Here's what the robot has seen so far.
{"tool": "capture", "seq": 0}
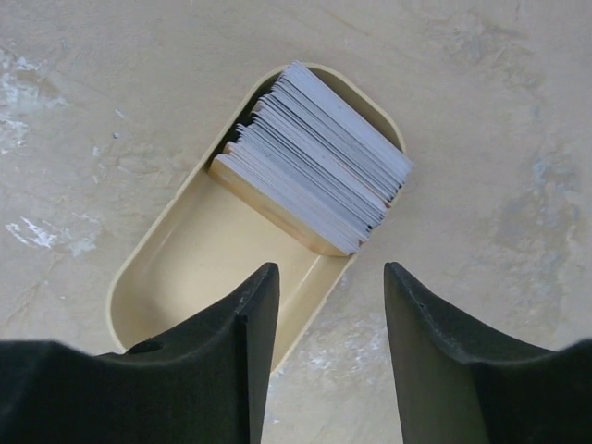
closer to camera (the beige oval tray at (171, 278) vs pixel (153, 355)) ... Pixel (153, 355)
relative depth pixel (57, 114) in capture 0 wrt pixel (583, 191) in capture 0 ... -69 millimeters
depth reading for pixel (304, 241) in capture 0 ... 253 millimeters
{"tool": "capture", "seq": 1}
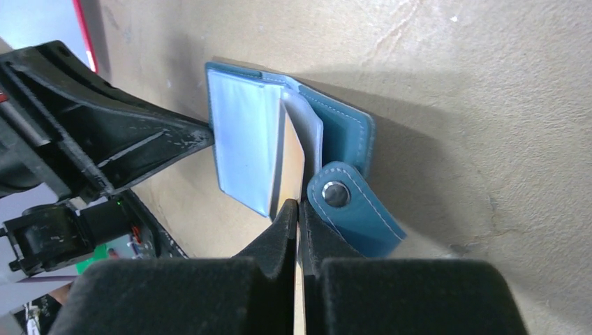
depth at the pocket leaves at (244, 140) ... 199 millimeters
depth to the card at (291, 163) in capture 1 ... 160 millimeters
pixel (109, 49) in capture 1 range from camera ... 348 millimeters
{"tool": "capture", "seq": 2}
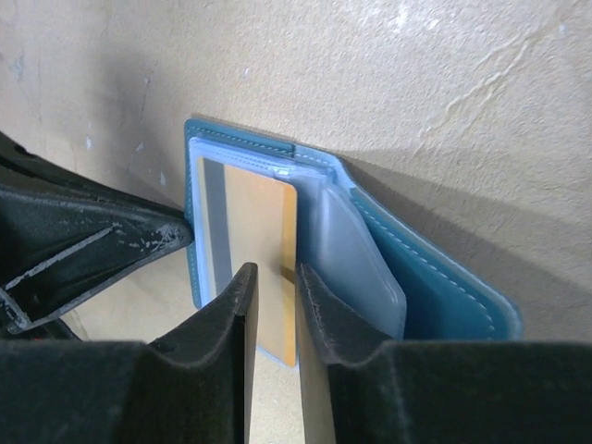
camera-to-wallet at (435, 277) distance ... 118 millimeters
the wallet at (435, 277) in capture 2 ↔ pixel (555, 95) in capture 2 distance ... 55 millimeters
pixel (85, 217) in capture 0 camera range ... 245 millimeters
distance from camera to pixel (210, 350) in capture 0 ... 71 millimeters
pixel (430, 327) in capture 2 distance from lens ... 123 millimeters
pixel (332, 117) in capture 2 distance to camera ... 134 millimeters
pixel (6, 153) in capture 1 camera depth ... 184 millimeters
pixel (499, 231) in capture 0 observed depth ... 295 millimeters
